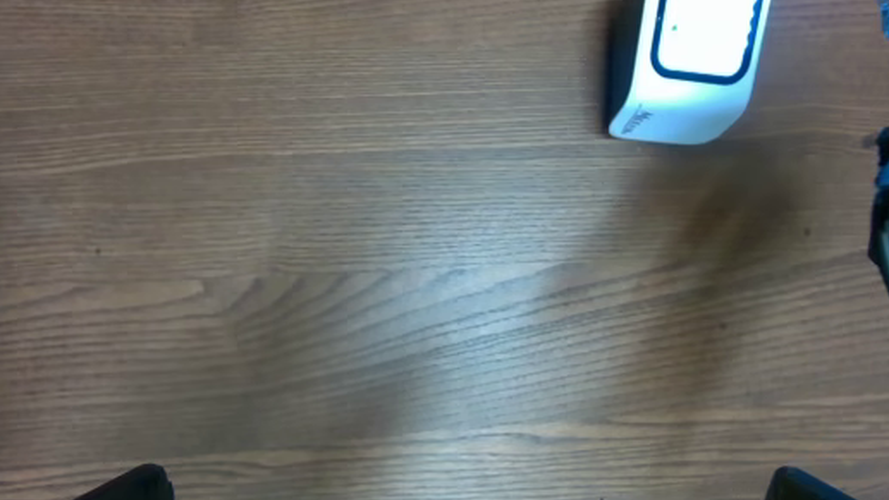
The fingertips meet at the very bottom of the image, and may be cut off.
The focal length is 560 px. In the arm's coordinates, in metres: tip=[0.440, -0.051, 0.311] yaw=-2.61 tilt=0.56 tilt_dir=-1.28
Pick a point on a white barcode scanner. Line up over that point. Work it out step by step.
White barcode scanner: pixel (688, 31)
Spot straight below the gripper: (394, 381)
Offset right in the picture ≈ 0.191 m
Offset up in the picture ≈ 0.239 m
Picture right, in the arm's axes = (cos(yaw), sin(yaw)) = (cos(-2.61), sin(-2.61)) = (-0.862, -0.507)
Picture up, in the arm's axes = (-sin(yaw), cos(yaw)) = (0.507, -0.862)
Move = offset right · picture right + offset up · picture up = 0.191 · (-0.862, -0.507) + 0.239 · (0.507, -0.862) = (-0.043, -0.303) m
Target = tip + move = (0.440, -0.051) + (-0.043, -0.303) = (0.397, -0.354) m
Length of the move = √((-0.043)² + (-0.303)²) = 0.306 m
Lined up before moving (within 0.02 m)? 0.306 ≥ 0.02, so no
